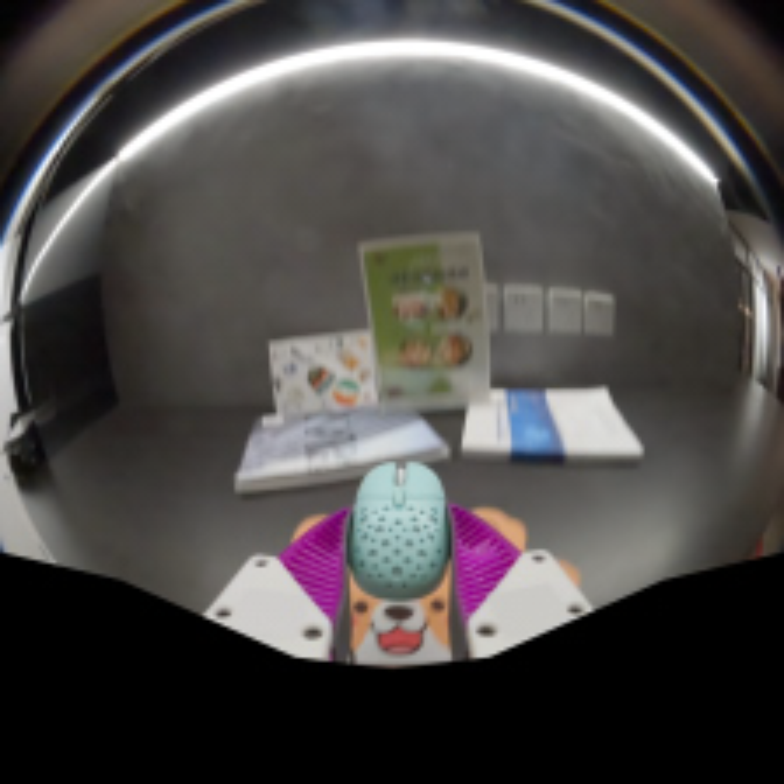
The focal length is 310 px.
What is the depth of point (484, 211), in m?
0.52
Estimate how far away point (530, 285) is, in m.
0.56
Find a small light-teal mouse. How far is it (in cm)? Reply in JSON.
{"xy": [397, 537], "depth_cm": 11.2}
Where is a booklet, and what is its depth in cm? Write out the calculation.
Position in the image: (425, 295)
Endpoints: (371, 328), (486, 317)
Span in pixels = √((486 - 371)² + (328 - 317)²) = 116 px
Physical span ≈ 20.5 cm
Depth = focal length · physical span / span in pixels = 310 · 20.5 / 116 = 54.8 cm
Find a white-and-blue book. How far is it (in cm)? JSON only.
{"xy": [544, 425], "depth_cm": 45.0}
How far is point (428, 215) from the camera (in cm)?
52.8
